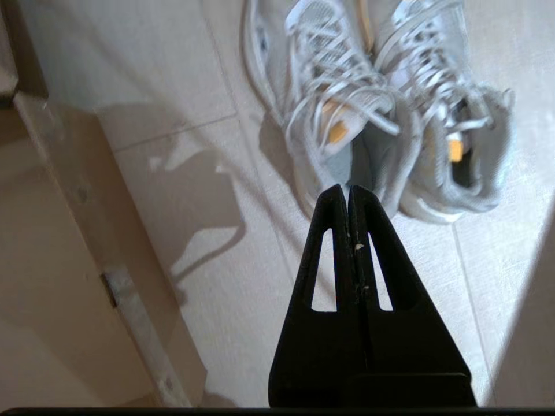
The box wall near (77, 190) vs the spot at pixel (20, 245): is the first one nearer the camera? Yep.
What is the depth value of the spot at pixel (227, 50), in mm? 395 mm.
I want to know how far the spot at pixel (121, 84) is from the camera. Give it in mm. 397 mm.
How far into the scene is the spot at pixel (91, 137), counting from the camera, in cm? 37.1 cm.
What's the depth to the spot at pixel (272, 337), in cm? 44.1 cm.
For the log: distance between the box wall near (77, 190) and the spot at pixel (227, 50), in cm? 20.2 cm.
